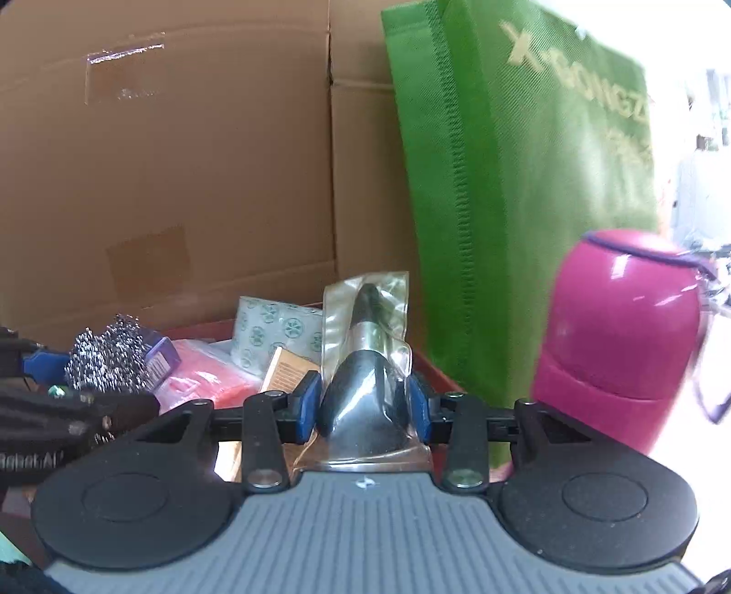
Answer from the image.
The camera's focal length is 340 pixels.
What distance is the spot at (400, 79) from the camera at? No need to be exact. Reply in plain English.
20 cm from the camera.
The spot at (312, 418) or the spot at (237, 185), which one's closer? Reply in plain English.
The spot at (312, 418) is closer to the camera.
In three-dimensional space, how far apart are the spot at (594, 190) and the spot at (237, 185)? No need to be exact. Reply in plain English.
I'd say 25 cm.
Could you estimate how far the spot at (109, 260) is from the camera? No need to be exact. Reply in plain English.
It's roughly 19 cm from the lens.
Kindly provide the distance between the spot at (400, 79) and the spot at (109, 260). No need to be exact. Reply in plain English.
25 cm or so.
